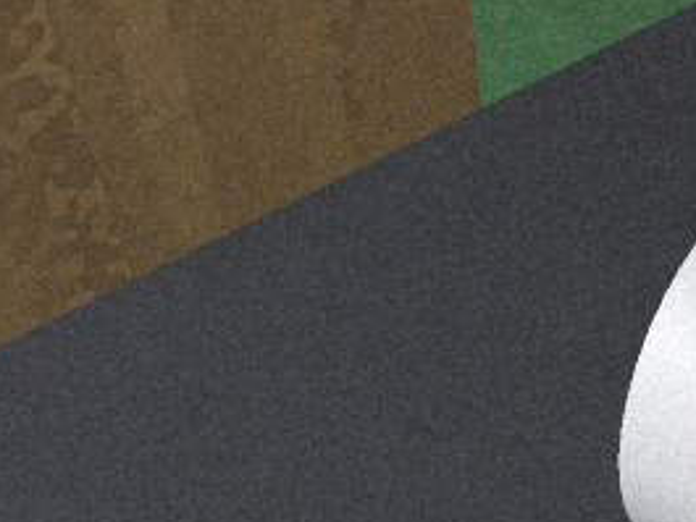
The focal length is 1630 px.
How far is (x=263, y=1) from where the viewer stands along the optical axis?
3.448 feet

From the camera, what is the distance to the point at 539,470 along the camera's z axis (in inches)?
21.33

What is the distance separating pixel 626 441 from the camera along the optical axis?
1.153 feet

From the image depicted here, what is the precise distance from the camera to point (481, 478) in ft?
1.781

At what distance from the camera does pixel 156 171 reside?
3.539 feet

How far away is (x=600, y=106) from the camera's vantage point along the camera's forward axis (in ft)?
2.238
